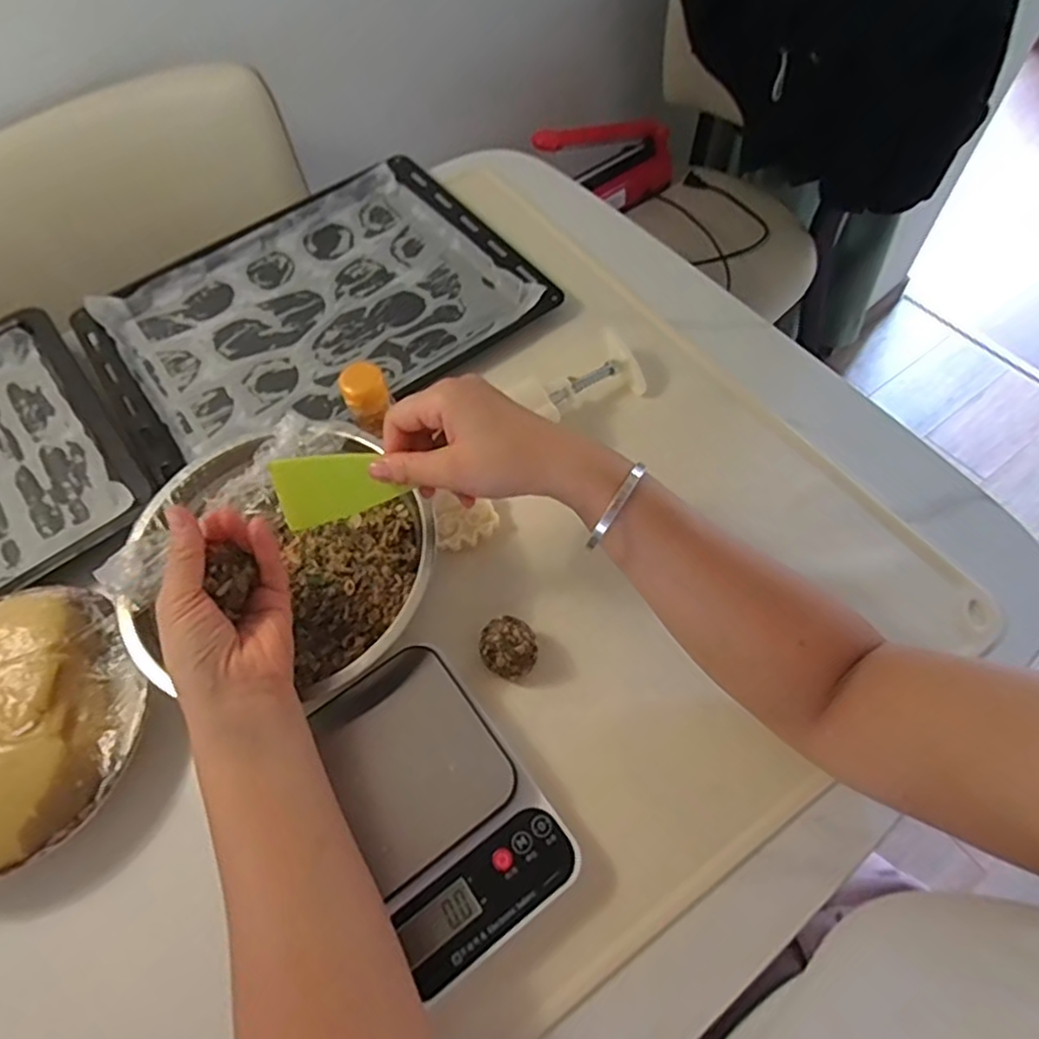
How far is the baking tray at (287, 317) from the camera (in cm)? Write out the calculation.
Opposite edges: (114, 417), (498, 235)
True size ≈ 42.7 cm
Apparent size = √((498 − 114)² + (417 − 235)²) = 425 px
Focal length ≈ 660 px
Distance = focal length × true size / apparent size = 660 × 42.7 / 425 = 66.3 cm
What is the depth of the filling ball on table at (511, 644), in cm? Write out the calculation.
Opposite edges: (509, 615), (509, 681)
True size ≈ 4.6 cm
Apparent size = 681 − 615 = 66 px
Distance = focal length × true size / apparent size = 660 × 4.6 / 66 = 46.0 cm
